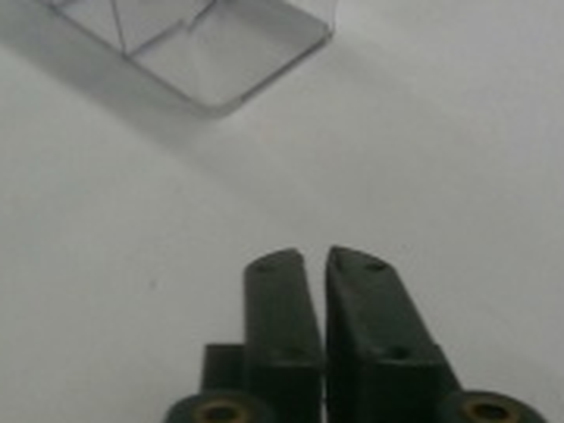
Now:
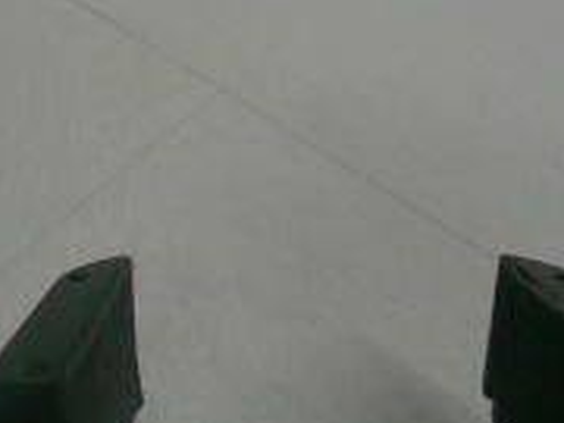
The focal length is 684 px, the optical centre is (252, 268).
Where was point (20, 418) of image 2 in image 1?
on the gripper
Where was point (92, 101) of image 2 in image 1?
out of view
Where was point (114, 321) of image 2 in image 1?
on the gripper
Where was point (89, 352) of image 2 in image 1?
on the gripper
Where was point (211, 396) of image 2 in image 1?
out of view
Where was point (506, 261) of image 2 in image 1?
on the gripper
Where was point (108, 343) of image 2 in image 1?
on the gripper
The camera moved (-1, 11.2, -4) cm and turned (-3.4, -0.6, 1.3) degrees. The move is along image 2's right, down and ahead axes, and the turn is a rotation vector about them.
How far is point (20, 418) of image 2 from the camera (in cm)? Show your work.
Same point in image 1: it moves with the camera, so can't triangulate
Depth by eye ≈ 6.9 cm
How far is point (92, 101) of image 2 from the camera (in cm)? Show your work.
Same point in image 1: out of view, so can't triangulate
Depth by eye ≈ 17.2 cm
